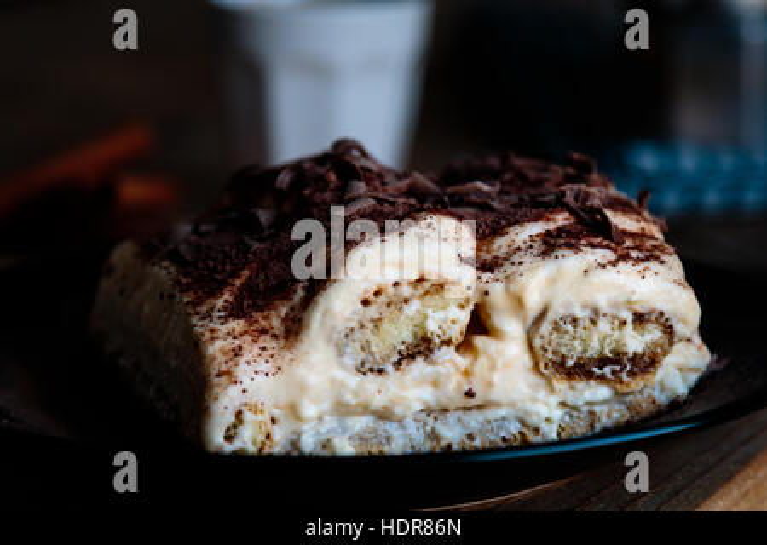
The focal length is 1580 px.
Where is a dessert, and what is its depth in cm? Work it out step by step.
Location: (404, 309)
Edge pixels: (92, 319), (696, 304)
Span in the image = sqrt((696 - 92)^2 + (319 - 304)^2) = 604 px
True span: about 10.0 cm
Distance = focal length * true span / span in the image = 1580 * 10.0 / 604 = 26.2 cm
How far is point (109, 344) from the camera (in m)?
0.295
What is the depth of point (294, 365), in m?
0.252
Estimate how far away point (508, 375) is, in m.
0.259
